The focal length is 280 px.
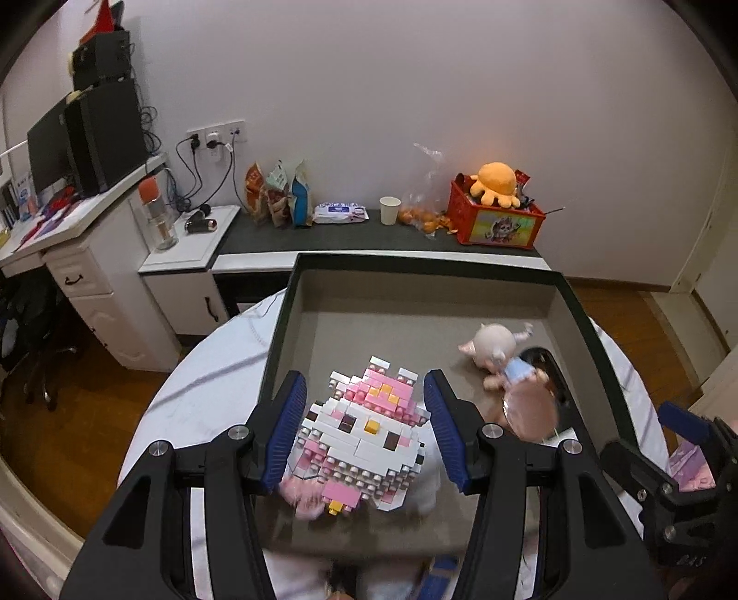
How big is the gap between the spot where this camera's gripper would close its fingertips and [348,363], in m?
0.111

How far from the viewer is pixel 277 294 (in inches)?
11.84

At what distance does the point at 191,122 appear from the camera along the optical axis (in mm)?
766

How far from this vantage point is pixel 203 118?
76.7cm

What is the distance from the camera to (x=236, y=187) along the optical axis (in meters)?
0.981

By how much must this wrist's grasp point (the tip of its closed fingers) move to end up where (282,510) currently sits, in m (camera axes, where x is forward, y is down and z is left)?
(0.022, 0.107, 0.054)

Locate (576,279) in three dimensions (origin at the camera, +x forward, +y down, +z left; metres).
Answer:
(1.415, -0.152, -1.352)

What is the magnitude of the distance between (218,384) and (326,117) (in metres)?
0.938

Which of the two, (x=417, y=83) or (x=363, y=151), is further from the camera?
(x=363, y=151)

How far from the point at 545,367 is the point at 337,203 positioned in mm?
979

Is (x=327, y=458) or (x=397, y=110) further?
(x=397, y=110)

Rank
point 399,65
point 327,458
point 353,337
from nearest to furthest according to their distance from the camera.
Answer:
point 327,458
point 353,337
point 399,65

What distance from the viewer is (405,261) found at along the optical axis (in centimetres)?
25.8

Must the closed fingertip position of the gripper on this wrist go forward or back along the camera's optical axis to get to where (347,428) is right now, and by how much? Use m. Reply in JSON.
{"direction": "back", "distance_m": 0.026}

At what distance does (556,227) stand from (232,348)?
149.2 cm

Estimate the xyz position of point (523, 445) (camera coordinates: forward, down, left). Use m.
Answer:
(0.065, 0.041, -0.046)

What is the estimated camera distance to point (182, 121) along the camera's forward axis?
75.5 centimetres

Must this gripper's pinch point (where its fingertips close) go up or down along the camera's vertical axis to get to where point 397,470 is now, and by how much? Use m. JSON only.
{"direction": "down", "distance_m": 0.027}

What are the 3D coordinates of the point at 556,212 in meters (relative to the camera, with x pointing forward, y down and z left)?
(1.089, -0.444, -0.939)

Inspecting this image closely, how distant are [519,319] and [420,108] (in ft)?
2.857

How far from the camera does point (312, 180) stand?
0.994 m

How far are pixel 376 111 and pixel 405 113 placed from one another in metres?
0.103

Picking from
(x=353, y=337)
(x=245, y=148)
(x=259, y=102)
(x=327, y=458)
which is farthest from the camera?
(x=245, y=148)

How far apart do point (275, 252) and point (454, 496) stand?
850 millimetres

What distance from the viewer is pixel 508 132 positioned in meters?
0.842

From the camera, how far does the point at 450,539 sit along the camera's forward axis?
139 mm
